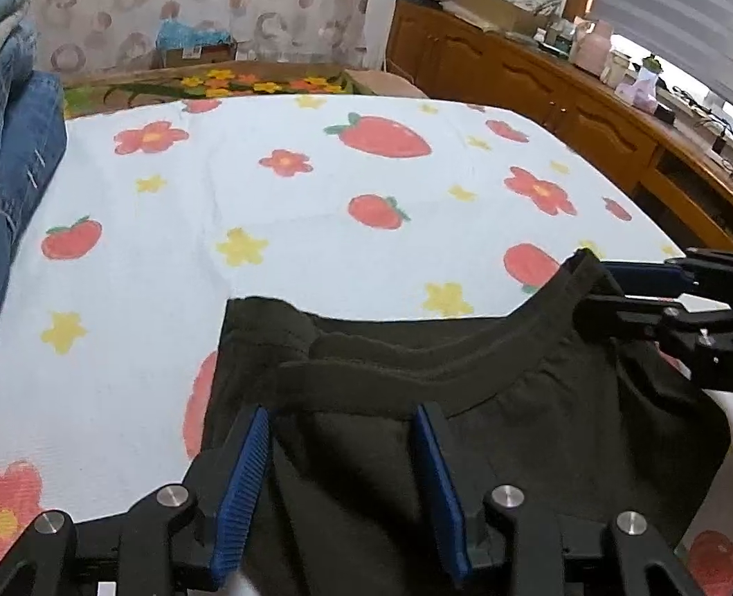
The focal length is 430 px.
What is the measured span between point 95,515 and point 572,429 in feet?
0.57

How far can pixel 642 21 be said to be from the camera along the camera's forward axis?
4.003ft

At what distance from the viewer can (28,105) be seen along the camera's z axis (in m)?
0.18

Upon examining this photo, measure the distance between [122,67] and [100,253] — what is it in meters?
1.85

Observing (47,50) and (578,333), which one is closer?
(578,333)

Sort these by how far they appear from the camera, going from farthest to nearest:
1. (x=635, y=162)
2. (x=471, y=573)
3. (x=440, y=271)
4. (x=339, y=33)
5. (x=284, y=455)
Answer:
(x=339, y=33) → (x=635, y=162) → (x=440, y=271) → (x=284, y=455) → (x=471, y=573)

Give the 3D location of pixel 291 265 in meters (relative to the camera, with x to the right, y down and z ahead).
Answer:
(-0.035, -0.015, 0.200)

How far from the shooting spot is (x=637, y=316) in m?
0.15

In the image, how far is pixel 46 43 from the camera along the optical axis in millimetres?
1155

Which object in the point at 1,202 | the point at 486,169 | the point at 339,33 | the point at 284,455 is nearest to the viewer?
the point at 284,455

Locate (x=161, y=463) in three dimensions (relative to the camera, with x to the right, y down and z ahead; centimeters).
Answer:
(-6.6, 5.4, 12.1)

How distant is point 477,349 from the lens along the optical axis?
0.16 meters

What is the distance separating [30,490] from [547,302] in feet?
0.71

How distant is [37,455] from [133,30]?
1.93 metres

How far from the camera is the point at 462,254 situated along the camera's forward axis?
9.36 inches

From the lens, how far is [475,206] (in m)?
0.28

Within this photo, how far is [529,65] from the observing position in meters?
1.34

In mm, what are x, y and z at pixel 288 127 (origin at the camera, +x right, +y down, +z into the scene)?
(-57, -129, 301)

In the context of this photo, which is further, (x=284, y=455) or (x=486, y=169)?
(x=486, y=169)

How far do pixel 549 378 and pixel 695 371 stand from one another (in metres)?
0.06

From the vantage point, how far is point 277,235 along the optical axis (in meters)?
0.21

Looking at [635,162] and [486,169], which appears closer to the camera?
[486,169]

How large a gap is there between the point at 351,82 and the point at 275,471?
131.5 centimetres
